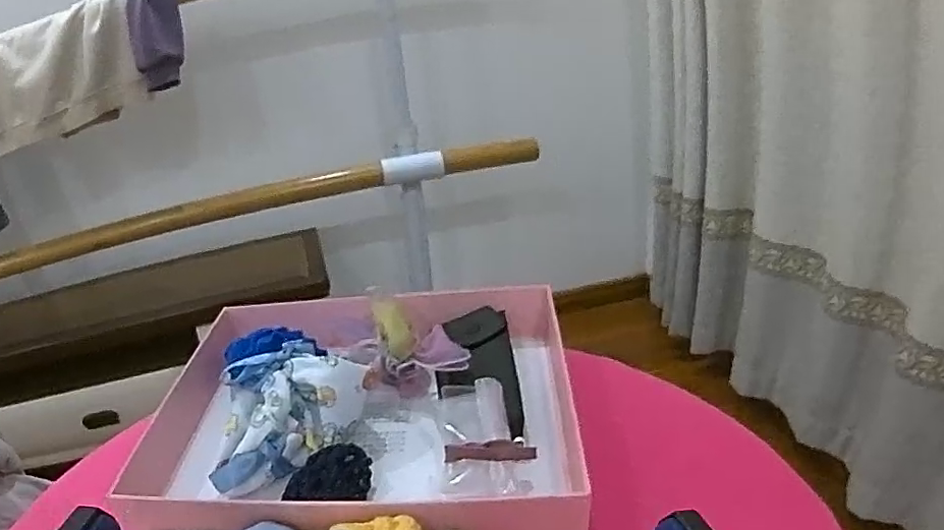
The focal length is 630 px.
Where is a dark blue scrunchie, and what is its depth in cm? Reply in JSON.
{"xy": [330, 473], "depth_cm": 38.4}
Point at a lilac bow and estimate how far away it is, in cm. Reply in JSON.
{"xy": [414, 367], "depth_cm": 46.8}
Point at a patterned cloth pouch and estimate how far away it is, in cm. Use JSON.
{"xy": [289, 422], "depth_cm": 41.9}
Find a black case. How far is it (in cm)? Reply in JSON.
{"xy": [481, 351], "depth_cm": 47.1}
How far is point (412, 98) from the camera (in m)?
1.53
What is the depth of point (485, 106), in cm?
157.4
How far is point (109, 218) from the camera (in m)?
1.54
